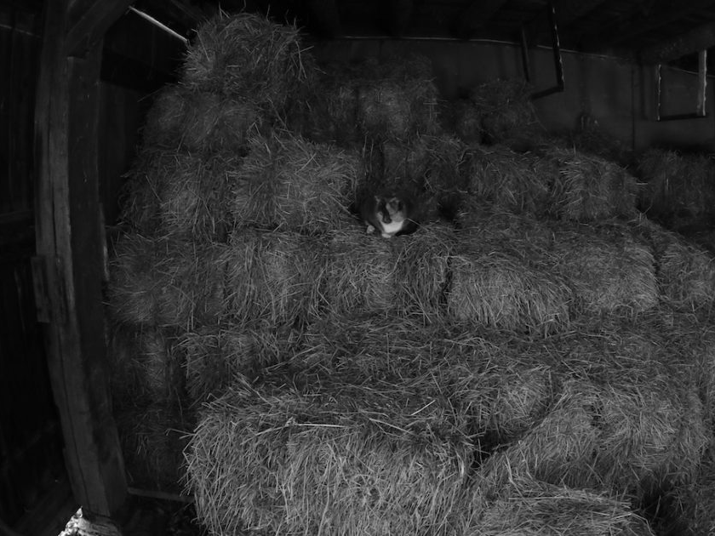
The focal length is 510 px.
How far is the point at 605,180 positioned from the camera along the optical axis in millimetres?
4251

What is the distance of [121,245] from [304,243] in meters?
1.26

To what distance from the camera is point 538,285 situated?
3.18m

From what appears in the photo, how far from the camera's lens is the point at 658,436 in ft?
9.72

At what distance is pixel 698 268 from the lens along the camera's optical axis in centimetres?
377

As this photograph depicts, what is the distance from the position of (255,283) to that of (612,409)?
7.26ft

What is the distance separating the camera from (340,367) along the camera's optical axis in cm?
294

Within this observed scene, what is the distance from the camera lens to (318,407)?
2.60 metres

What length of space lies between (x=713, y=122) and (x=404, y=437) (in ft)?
26.3

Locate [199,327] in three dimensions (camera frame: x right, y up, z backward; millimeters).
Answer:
(-1043, -396, -3313)

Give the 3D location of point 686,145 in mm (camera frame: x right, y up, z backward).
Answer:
(4849, 1802, -7543)

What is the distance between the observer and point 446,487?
2.40 meters

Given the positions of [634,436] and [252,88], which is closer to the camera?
[634,436]

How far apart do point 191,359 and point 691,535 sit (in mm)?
3215

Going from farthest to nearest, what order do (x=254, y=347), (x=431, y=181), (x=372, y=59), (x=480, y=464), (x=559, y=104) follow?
(x=559, y=104)
(x=372, y=59)
(x=431, y=181)
(x=254, y=347)
(x=480, y=464)

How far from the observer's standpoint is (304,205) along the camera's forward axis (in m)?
3.27

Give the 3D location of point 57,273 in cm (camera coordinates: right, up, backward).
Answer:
(-163, -3, -271)

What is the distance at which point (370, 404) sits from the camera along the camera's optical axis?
2631 millimetres

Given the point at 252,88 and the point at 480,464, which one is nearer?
the point at 480,464

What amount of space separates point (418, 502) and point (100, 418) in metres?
1.93

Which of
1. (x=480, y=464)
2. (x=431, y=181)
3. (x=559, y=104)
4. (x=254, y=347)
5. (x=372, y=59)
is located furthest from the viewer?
(x=559, y=104)

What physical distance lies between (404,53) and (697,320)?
445 cm

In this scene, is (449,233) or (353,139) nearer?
(449,233)
